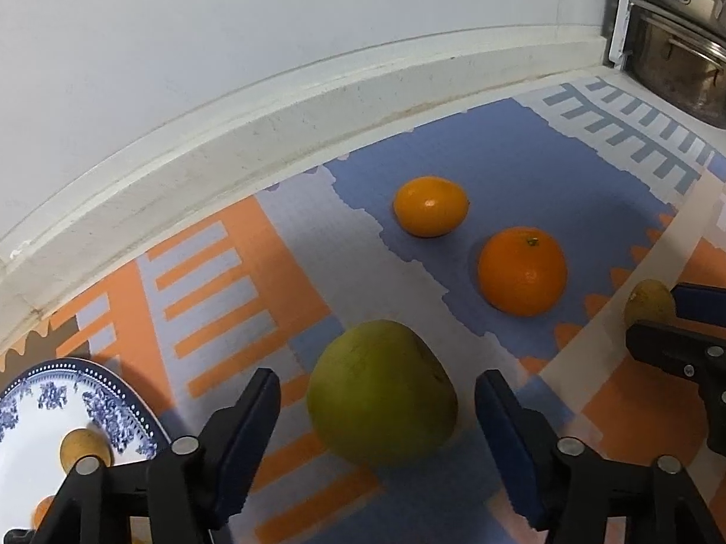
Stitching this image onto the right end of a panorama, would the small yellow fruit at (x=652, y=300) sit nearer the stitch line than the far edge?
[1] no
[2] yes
1
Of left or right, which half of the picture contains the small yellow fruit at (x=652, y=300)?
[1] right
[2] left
1
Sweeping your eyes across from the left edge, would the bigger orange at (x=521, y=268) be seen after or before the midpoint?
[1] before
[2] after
2
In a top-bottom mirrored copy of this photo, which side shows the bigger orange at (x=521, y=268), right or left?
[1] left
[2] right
2
